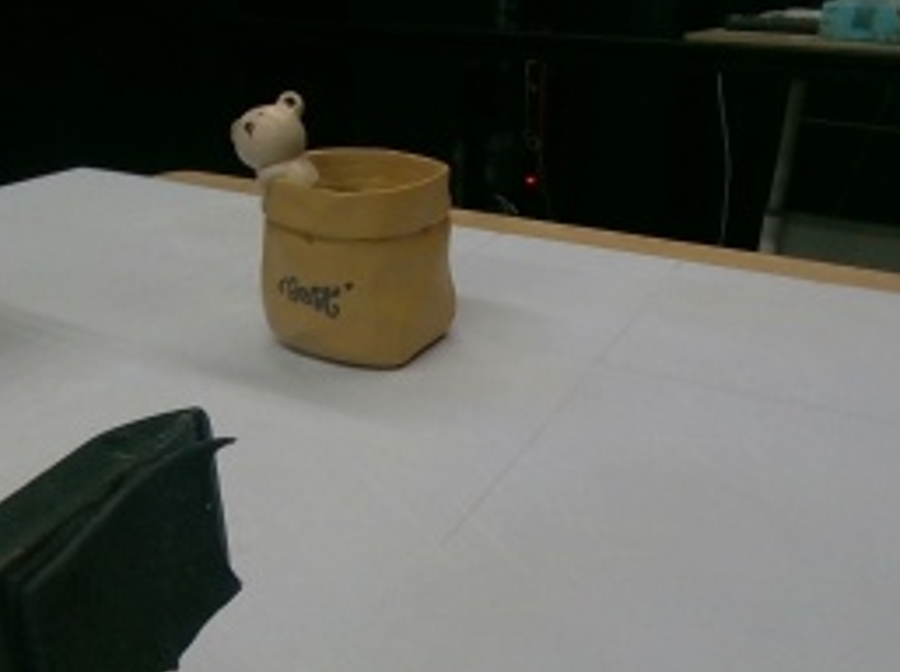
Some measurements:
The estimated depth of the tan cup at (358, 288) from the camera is 30.6 cm.
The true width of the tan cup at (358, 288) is 7.6 cm.
